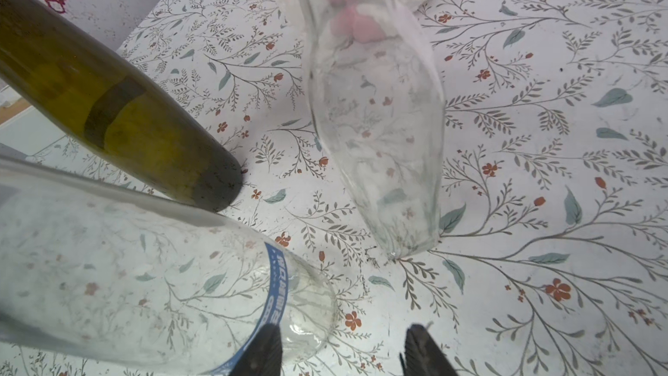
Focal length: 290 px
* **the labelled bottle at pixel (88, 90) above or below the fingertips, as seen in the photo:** above
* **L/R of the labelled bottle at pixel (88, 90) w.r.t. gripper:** left
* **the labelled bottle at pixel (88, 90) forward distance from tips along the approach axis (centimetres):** 15.6
